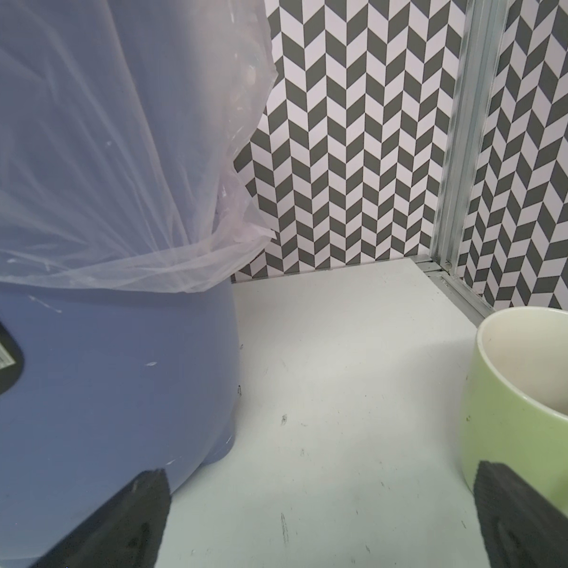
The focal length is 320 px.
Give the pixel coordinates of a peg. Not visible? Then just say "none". none
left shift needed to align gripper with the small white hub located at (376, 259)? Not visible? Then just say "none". none
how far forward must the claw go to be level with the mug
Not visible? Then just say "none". Around 43 mm
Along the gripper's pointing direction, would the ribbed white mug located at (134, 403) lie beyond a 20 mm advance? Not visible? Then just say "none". none
